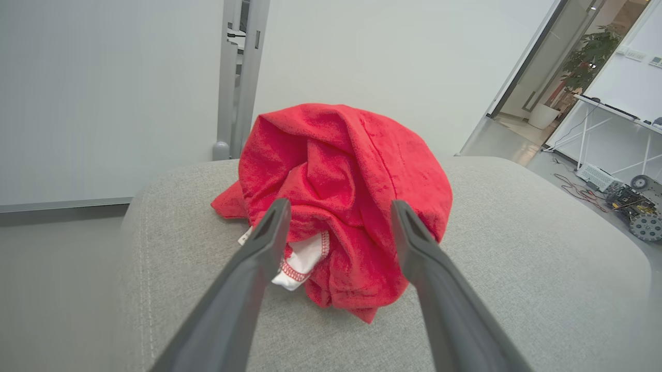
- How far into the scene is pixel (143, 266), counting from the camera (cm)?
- Looks like 24.2 cm.
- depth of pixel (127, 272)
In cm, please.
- Pixel (127, 272) sits about 25.1 cm away.
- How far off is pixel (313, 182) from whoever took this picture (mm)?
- 194 mm.
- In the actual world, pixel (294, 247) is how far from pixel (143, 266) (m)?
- Around 0.166 m, point to point.
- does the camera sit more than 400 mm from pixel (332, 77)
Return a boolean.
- True
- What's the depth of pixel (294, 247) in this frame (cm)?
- Close to 19.2 cm.
